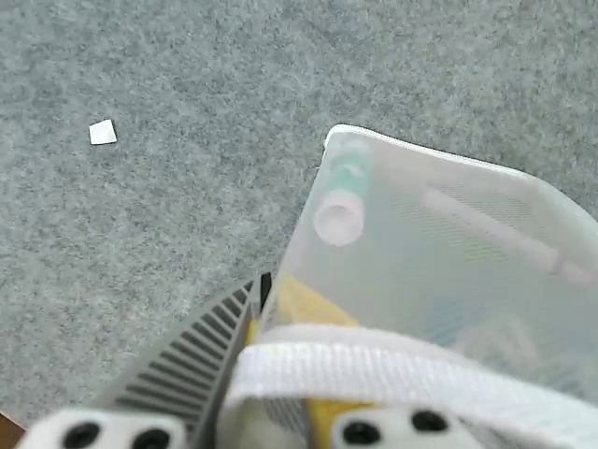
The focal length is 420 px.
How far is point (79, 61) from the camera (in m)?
0.23
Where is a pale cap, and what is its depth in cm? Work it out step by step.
Position in the image: (340, 201)
Edge pixels: (328, 244), (353, 193)
Size in the image = √((353 - 328)² + (244 - 193)²) = 57 px
Actual size ≈ 2.4 cm
Depth = focal length · actual size / size in the image = 420 · 2.4 / 57 = 17.7 cm
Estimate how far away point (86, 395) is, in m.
0.25
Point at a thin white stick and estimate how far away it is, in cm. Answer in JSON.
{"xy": [495, 233], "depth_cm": 18.9}
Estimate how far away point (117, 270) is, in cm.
24.6
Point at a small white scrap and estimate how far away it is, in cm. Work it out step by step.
Position in the image: (102, 132)
Edge pixels: (88, 134), (115, 130)
Size in the image = √((115 - 88)² + (134 - 130)²) = 27 px
Actual size ≈ 1.5 cm
Depth = focal length · actual size / size in the image = 420 · 1.5 / 27 = 23.3 cm
